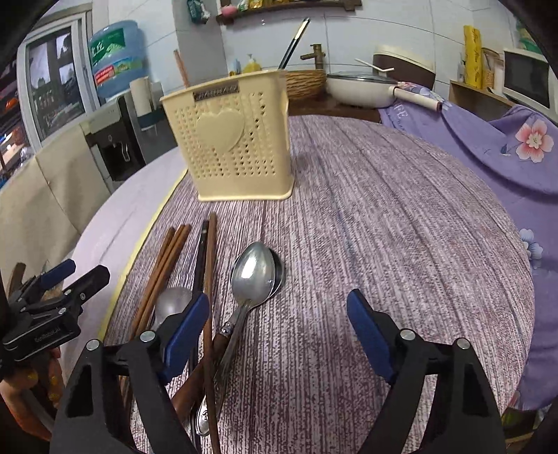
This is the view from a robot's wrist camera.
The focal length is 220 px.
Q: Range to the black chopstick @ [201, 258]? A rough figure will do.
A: approx. 20 cm
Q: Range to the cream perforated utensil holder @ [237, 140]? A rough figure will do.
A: approx. 22 cm
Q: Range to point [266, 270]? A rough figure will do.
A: approx. 17 cm
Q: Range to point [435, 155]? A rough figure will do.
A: approx. 33 cm
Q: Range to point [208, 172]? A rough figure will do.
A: approx. 26 cm
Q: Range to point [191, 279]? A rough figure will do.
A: approx. 19 cm
